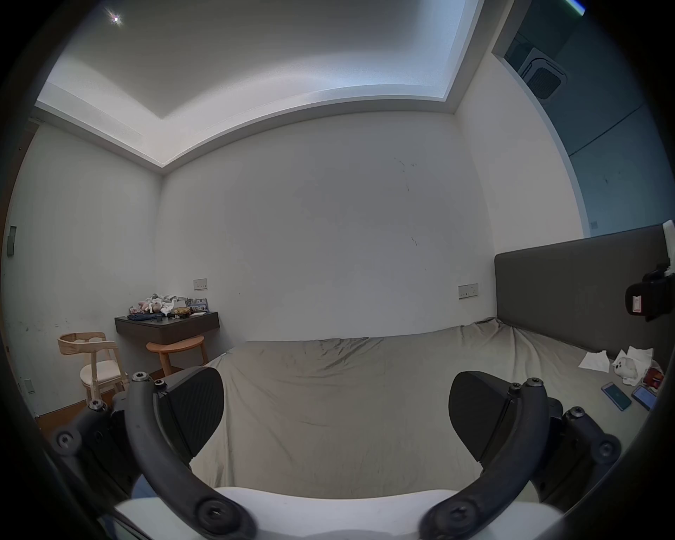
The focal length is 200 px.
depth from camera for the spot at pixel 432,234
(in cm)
131.5
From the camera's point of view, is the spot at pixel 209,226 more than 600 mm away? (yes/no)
yes
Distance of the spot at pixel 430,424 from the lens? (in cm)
42.7
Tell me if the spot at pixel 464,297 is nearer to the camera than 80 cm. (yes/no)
no
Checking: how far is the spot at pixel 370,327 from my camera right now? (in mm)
1351
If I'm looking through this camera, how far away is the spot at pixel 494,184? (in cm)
109.5
